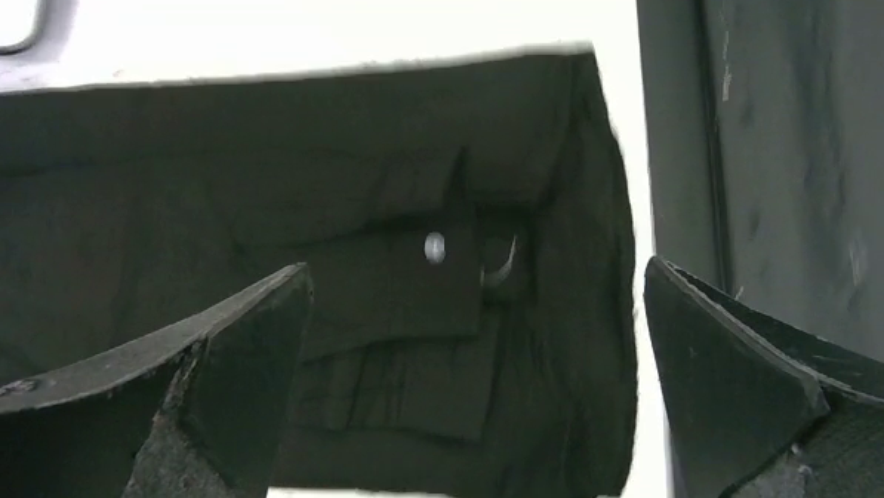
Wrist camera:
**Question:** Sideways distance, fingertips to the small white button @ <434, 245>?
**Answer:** left 2.5 cm

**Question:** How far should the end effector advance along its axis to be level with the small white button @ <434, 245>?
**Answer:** around 11.4 cm

